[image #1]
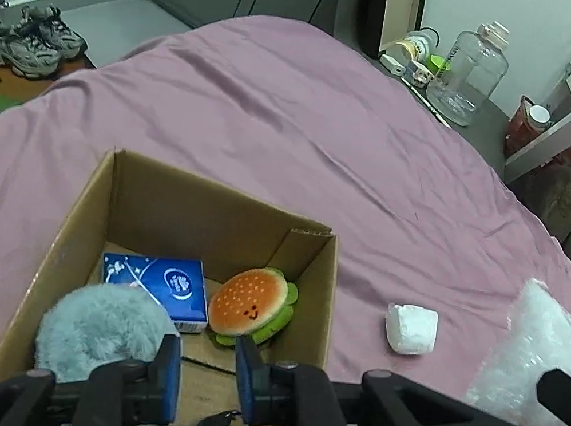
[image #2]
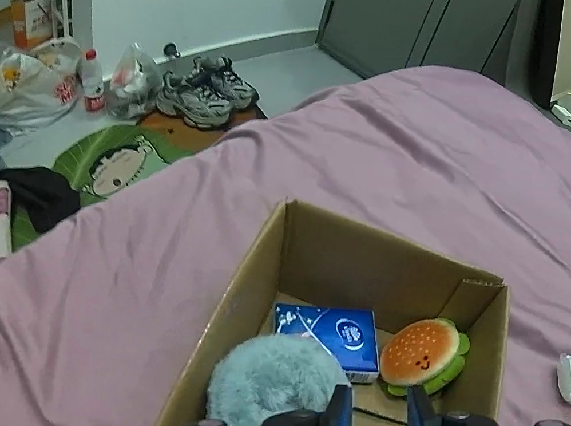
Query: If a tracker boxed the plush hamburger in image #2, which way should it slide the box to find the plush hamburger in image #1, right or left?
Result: left
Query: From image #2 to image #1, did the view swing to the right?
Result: yes
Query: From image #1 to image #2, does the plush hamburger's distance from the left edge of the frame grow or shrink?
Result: grow
